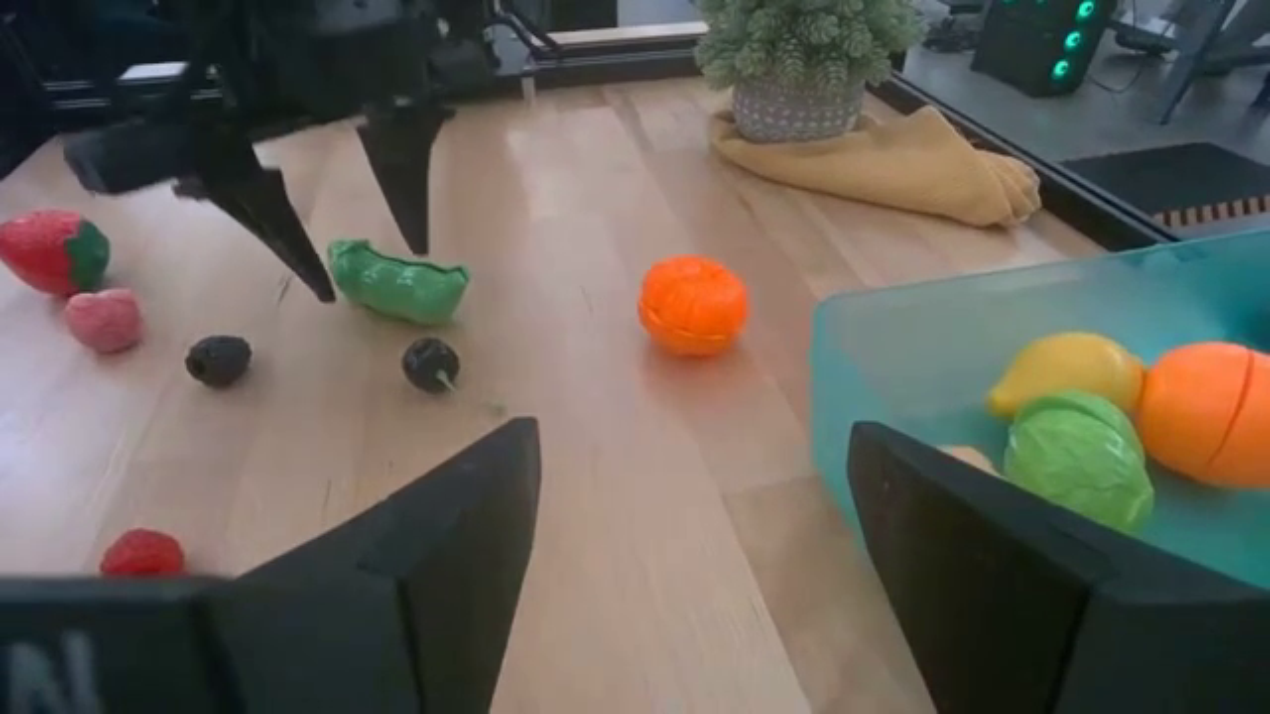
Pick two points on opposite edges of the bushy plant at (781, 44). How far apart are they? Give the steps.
Physical span ≈ 13.8 cm
Opposite edges: (699, 44), (911, 44)
Apparent span = 911 - 699 = 212 px
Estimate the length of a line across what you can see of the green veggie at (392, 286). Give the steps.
Physical span ≈ 3.0 cm
Opposite edges: (385, 314), (400, 259)
Apparent span = sqrt((400 - 385)^2 + (314 - 259)^2) = 57 px
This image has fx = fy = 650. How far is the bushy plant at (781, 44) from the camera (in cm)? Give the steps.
Distance = focal length * physical span / apparent span = 650 * 13.8 / 212 = 42.3 cm
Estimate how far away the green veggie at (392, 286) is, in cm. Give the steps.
Distance = focal length * physical span / apparent span = 650 * 3.0 / 57 = 34.2 cm
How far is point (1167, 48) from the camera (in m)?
2.81
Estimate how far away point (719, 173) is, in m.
0.47
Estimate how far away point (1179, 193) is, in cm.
215.7
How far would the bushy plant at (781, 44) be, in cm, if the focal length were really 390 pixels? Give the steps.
Distance = focal length * physical span / apparent span = 390 * 13.8 / 212 = 25.4 cm
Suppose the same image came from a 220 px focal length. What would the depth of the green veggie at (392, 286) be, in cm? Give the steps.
Distance = focal length * physical span / apparent span = 220 * 3.0 / 57 = 11.6 cm
